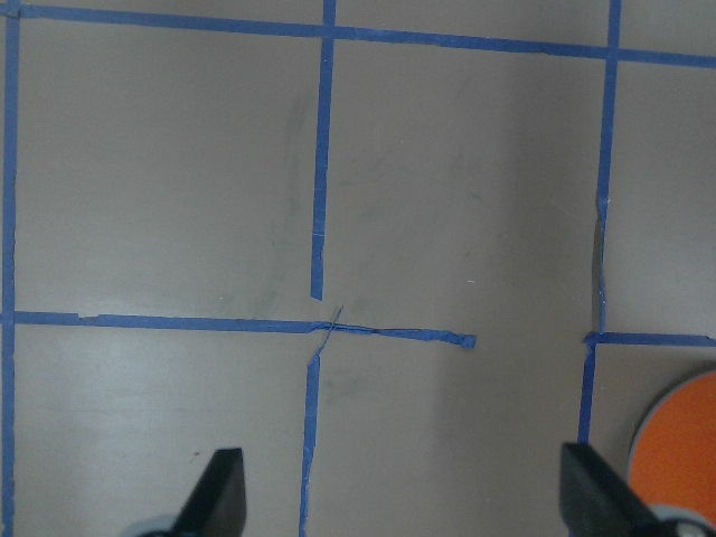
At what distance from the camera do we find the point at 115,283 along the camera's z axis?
418mm

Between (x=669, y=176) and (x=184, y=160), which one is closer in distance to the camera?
(x=184, y=160)

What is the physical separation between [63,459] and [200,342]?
147mm

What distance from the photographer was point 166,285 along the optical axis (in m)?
0.421

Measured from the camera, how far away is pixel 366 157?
42.6 centimetres

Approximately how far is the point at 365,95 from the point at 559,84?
0.538 feet

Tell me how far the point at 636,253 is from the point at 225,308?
1.154 feet

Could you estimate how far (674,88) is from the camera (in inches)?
17.39

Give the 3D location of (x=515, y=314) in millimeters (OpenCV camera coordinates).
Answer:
(133, 38, 443)

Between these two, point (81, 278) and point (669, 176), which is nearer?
point (81, 278)

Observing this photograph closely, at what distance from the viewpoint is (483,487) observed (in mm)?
450

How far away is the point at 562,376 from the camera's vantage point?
0.449 metres

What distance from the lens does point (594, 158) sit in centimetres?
44.0

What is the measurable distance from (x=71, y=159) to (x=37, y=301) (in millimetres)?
117

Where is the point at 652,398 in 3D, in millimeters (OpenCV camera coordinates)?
(258, 113, 455)

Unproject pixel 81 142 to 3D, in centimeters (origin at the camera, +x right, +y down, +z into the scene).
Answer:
(-22.0, -10.1, 41.0)

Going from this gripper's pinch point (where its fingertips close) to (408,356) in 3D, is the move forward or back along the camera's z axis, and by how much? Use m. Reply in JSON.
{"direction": "forward", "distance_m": 0.278}

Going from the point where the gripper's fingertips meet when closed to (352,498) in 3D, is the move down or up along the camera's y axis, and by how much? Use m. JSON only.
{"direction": "down", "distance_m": 0.137}

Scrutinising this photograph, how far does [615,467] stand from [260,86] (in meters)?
0.445

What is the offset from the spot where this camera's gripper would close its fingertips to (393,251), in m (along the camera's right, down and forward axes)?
(0.016, -0.074, 0.272)

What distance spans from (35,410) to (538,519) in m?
0.435

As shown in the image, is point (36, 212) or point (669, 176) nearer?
point (36, 212)

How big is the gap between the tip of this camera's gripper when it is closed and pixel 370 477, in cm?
30.6

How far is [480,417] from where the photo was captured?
44.6 cm

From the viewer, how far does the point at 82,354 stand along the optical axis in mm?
419
